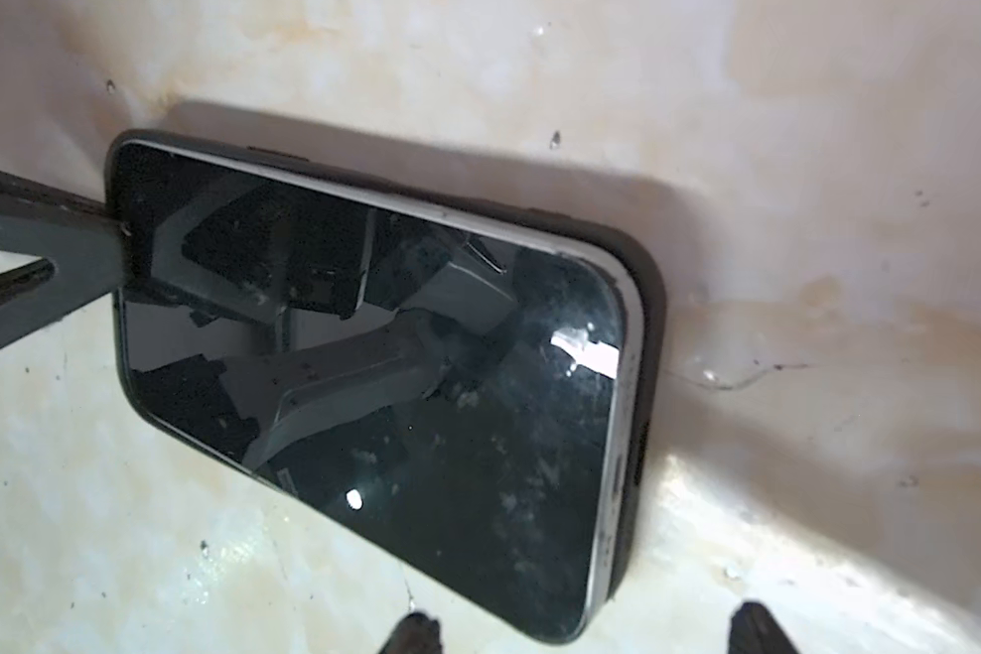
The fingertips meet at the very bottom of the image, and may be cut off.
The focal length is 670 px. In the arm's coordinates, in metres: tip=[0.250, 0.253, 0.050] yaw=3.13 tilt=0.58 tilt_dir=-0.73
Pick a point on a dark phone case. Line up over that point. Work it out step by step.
Dark phone case: pixel (187, 141)
Spot straight below the gripper: (662, 520)
Gap right in the picture ≈ -0.113 m
Gap up in the picture ≈ 0.071 m
Picture right, in the arm's axes = (cos(yaw), sin(yaw)) = (cos(3.13), sin(3.13)) = (-1.000, 0.012)
Picture up, in the arm's axes = (-sin(yaw), cos(yaw)) = (-0.012, -1.000)
Move = gap right · picture right + gap up · picture up = -0.113 · (-1.000, 0.012) + 0.071 · (-0.012, -1.000) = (0.112, -0.072) m
Target = tip + move = (0.250, 0.253) + (0.112, -0.072) = (0.362, 0.181) m
Length of the move = √(0.112² + (-0.072)²) = 0.133 m
Lined up before the move (within 0.02 m)? 0.133 ≥ 0.02, so no
